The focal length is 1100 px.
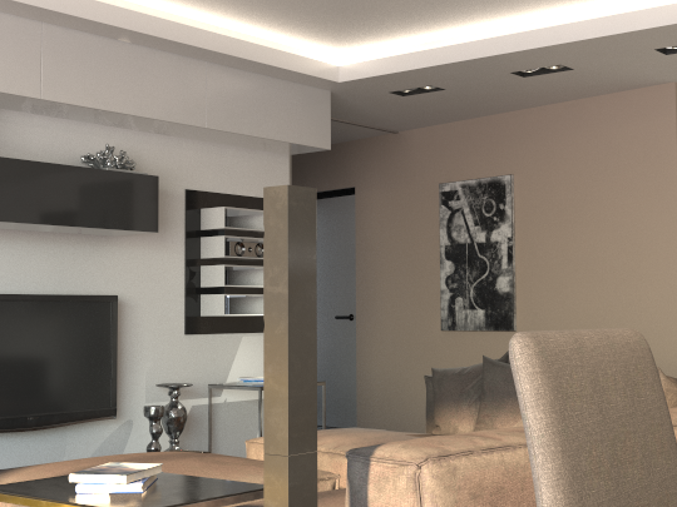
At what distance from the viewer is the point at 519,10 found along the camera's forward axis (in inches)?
242

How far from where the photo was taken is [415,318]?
29.3ft

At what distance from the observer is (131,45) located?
20.2 ft

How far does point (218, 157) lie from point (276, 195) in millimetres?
4812

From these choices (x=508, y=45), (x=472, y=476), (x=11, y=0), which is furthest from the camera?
(x=508, y=45)

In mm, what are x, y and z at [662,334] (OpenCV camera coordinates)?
(2128, 535, 7159)

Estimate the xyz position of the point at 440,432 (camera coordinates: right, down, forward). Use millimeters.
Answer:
(471, 826, 5080)

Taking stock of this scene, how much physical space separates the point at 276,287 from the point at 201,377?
467 centimetres

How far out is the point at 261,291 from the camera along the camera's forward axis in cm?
739

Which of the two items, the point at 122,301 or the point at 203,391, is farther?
the point at 203,391

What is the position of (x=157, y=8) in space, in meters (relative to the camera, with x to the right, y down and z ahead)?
(-1.00, -1.36, 6.12)

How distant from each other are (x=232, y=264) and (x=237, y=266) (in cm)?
27

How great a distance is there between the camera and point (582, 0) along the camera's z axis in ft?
19.5

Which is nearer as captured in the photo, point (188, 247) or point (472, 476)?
point (472, 476)

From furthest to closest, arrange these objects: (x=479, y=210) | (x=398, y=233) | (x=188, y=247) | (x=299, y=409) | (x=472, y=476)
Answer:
1. (x=398, y=233)
2. (x=479, y=210)
3. (x=188, y=247)
4. (x=472, y=476)
5. (x=299, y=409)

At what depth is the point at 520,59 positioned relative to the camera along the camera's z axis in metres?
6.52

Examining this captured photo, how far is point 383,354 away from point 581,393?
25.7ft

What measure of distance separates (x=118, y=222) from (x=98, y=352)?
752 mm

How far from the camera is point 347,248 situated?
9.64 m

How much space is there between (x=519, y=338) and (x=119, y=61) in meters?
5.06

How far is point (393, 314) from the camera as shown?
9.12 m

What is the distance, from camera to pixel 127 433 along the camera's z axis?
256 inches

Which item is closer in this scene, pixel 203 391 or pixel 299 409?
pixel 299 409
